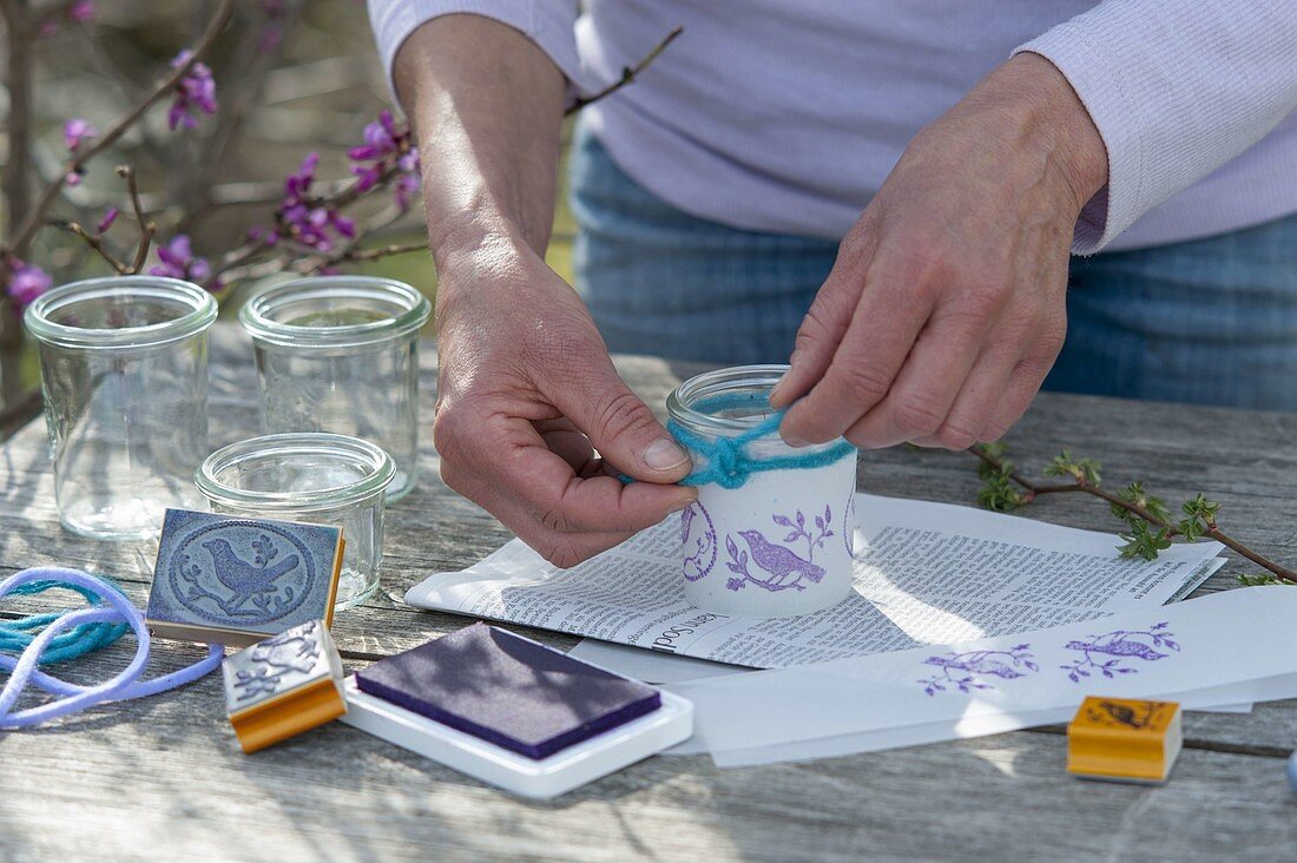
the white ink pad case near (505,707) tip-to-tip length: 10 centimetres.
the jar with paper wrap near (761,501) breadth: 6 centimetres.
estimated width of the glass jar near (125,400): 6 centimetres.
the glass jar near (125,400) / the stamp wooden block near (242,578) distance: 14 centimetres.
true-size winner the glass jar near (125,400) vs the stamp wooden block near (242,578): The glass jar.
